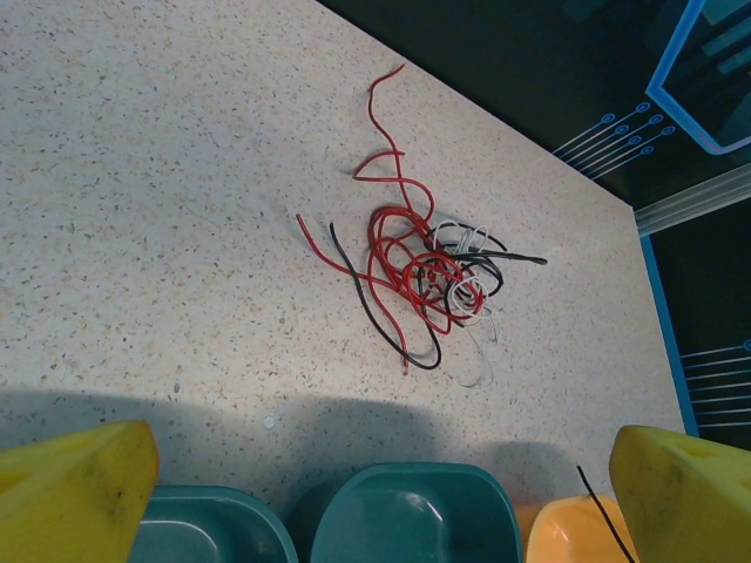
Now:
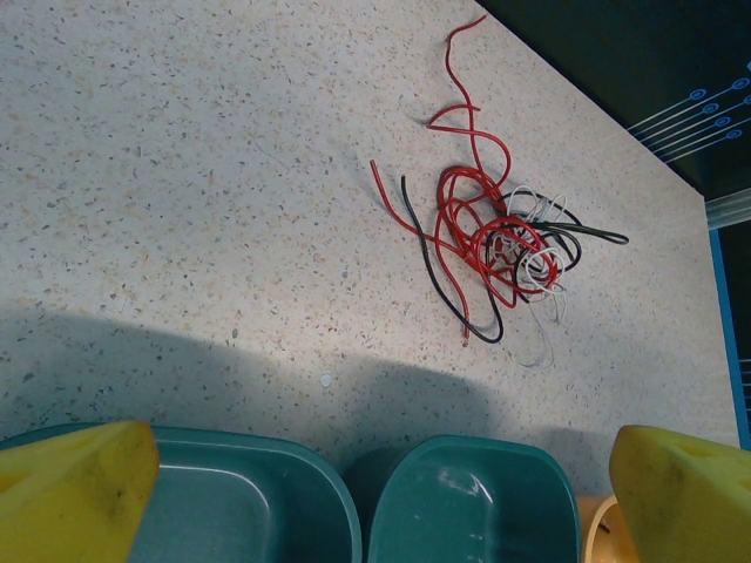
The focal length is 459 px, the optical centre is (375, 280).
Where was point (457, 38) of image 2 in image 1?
[379, 87]
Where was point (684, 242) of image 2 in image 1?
[617, 251]
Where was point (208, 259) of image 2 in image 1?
[146, 321]
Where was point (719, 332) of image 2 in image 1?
[658, 332]
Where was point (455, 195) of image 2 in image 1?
[386, 233]
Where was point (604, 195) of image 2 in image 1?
[534, 216]
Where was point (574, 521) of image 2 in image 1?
[513, 530]
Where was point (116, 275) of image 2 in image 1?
[56, 346]
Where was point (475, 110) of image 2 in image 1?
[401, 155]
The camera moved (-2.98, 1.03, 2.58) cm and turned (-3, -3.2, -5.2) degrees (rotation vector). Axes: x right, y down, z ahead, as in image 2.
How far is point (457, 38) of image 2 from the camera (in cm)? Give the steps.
Same point in image 1: (379, 87)
Lens distortion: small
With the camera's turn undone = (379, 87) rotated by (3, 3.2, 5.2) degrees = (424, 60)
Shift in x = 424 - 457 = -33 px
Pixels from centre = 424 - 375 = 49 px
Depth = (focal length · move right - pixels from centre · move ahead) / shift = (459 · (-2.98) - 49 · 2.58) / (-33) = (-1367.82 - 126.42) / (-33) = -1494.24 / (-33) = 45.3 cm
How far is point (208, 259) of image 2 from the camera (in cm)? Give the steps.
Same point in image 1: (146, 321)
Lens distortion: small
With the camera's turn undone = (146, 321) rotated by (3, 3.2, 5.2) degrees = (176, 277)
Shift in x = 176 - 208 = -32 px
Pixels from centre = 176 - 375 = -199 px
Depth = (focal length · move right - pixels from centre · move ahead) / shift = (459 · (-2.98) - (-199) · 2.58) / (-32) = (-1367.82 - (-513.42)) / (-32) = -854.4 / (-32) = 26.7 cm
